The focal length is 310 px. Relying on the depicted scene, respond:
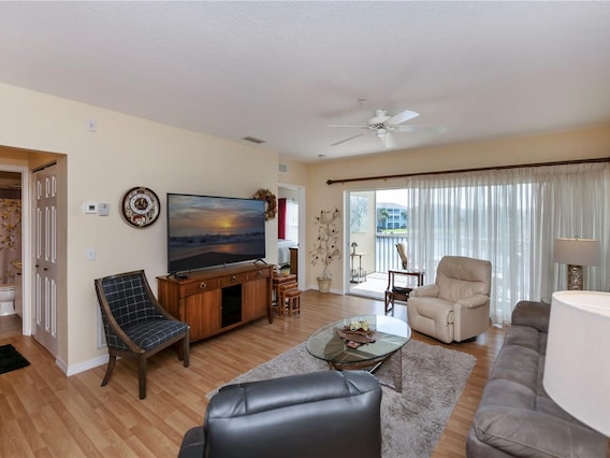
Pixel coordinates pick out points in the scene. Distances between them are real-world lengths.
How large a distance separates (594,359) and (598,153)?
444 centimetres

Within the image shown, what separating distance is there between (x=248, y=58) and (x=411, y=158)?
3.69m

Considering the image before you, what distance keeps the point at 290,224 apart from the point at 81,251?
6.01 metres

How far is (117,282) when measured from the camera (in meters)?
3.03

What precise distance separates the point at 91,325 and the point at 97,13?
2.76 metres

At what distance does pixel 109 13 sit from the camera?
167cm

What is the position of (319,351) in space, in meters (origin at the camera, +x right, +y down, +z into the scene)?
(0.12, 1.03, 2.57)

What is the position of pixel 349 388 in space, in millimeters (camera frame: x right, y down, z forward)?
(146, 520, 995)

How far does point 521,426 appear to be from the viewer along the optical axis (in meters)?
1.35

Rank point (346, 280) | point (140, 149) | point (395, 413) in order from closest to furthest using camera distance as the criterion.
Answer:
point (395, 413), point (140, 149), point (346, 280)

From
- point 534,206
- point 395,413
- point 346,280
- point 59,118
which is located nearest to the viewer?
point 395,413

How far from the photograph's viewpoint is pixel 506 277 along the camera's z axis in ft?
14.0

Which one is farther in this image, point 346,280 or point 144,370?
point 346,280

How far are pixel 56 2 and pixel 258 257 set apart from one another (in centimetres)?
334

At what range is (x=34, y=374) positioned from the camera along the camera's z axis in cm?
290

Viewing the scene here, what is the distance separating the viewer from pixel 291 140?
14.0 ft

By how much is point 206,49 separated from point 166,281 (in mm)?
2465

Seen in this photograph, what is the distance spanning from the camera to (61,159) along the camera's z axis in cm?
297

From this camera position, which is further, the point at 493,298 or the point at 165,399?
the point at 493,298

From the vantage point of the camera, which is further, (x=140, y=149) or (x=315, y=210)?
(x=315, y=210)

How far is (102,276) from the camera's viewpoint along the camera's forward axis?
124 inches

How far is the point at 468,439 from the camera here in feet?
4.77

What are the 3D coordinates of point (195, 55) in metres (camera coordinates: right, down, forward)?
(-0.75, -1.19, 2.10)
